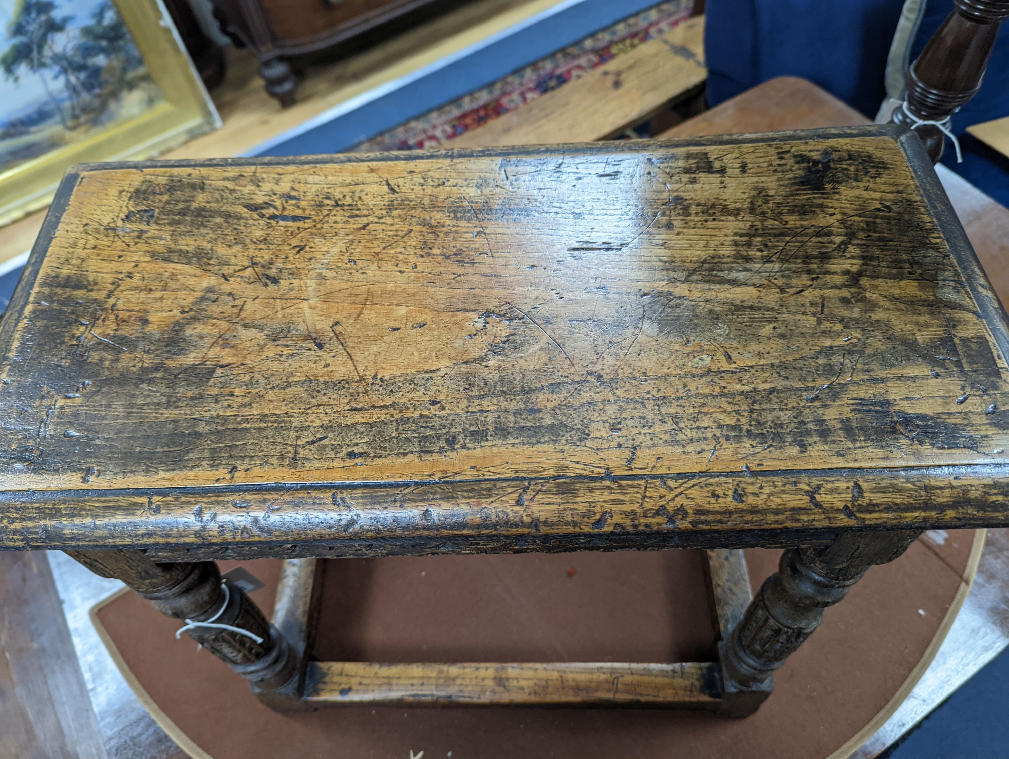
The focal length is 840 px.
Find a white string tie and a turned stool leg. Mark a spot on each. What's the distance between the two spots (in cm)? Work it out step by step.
White string tie: pixel (217, 624), depth ≈ 62.6 cm
Turned stool leg: pixel (204, 607), depth ≈ 61.2 cm
Offset in the image plane ≈ 1.7 cm
Depth offset = 62.6 − 61.2 = 1.4 cm
Straight-line distance = √(offset in the image plane² + depth offset²) = √(1.7² + 1.4²) = 2.2 cm
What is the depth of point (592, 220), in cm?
58.1
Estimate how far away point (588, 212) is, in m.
0.585
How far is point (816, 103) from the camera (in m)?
0.935
